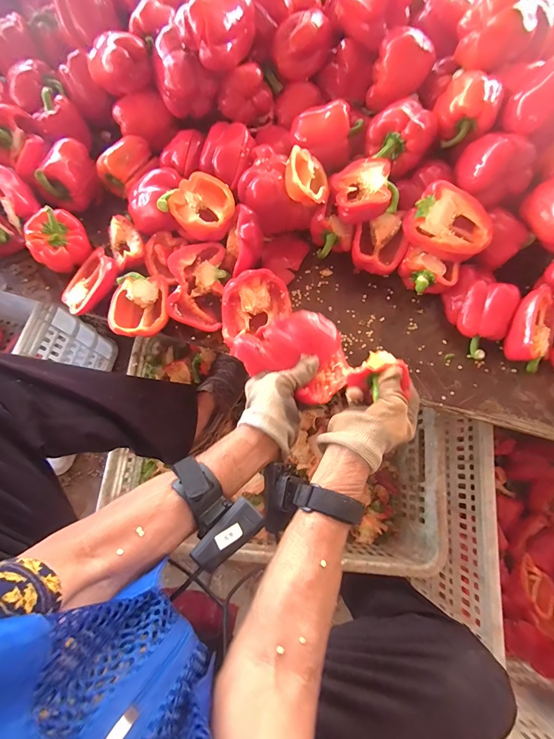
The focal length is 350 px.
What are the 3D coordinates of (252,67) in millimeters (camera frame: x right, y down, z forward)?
(-38, -456, 526)

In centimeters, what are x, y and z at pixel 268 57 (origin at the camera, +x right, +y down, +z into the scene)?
(-1.4, -50.0, 55.9)

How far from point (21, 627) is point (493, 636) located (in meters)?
0.554

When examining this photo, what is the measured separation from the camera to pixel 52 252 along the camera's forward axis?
49.1 centimetres

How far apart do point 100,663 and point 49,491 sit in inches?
8.88

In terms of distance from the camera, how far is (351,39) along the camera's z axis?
21.05 inches

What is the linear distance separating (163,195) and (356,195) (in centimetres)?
27.4

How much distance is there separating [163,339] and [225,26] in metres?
0.472

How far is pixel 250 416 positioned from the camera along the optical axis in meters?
0.381

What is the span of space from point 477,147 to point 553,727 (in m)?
0.835

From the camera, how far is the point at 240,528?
0.325m

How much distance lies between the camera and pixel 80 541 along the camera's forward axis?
0.918 feet

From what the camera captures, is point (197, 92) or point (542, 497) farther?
point (542, 497)

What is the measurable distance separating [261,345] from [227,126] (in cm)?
35.8

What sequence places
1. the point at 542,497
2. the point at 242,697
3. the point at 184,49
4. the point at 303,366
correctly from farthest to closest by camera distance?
the point at 542,497, the point at 184,49, the point at 303,366, the point at 242,697

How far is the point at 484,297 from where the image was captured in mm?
485

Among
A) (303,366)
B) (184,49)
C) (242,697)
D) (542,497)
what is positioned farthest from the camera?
(542,497)

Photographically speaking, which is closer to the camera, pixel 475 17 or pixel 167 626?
pixel 167 626

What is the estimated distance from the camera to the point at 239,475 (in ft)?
1.176

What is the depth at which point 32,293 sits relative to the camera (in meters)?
0.530

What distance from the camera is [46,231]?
48.8 cm

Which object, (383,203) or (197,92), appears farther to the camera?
(197,92)

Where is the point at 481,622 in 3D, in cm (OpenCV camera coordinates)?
(29.5, 36.4, 50.1)
